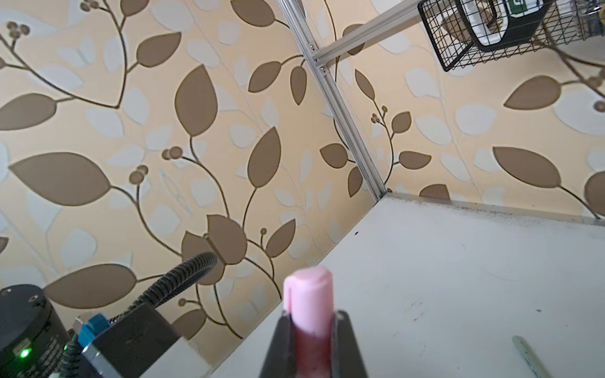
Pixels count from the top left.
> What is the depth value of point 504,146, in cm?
55.7
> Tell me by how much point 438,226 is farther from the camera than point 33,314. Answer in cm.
48.0
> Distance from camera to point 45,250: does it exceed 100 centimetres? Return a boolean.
false
